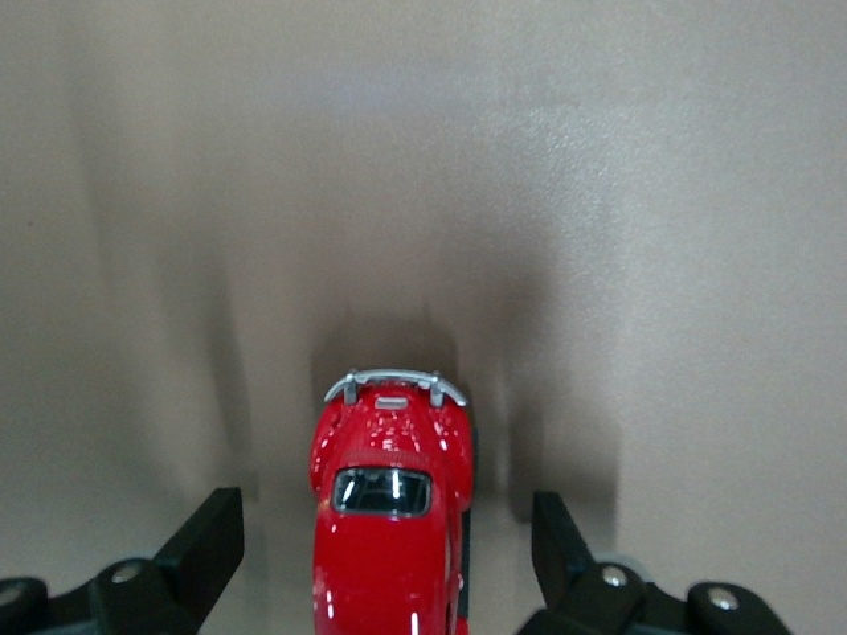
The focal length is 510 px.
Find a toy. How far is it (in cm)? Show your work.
Pixel: (392, 446)
Endpoints: (318, 502), (470, 502)
Size in the image = 470 − 318 = 152 px
Physical size ≈ 3.9 cm
Depth = focal length × physical size / size in the image = 510 × 3.9 / 152 = 13.1 cm
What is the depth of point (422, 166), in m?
0.138
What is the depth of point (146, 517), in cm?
16.5
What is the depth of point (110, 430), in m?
0.160
